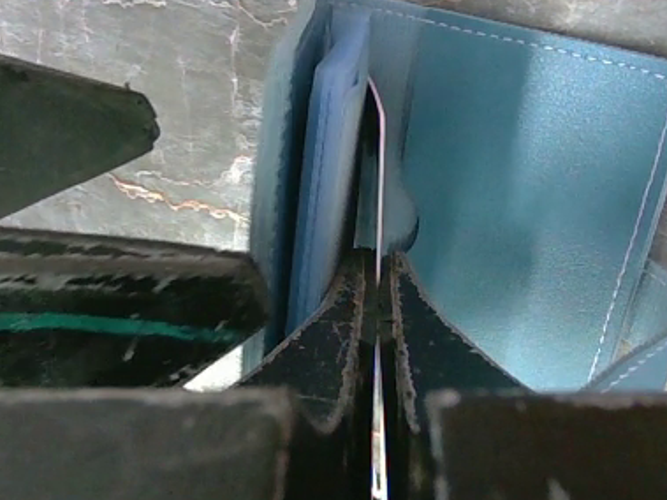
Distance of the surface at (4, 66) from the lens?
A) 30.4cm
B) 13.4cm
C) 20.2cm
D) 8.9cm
B)
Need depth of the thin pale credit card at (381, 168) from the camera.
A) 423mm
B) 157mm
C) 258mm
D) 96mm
B)
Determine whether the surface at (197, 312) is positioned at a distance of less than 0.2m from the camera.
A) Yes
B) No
A)
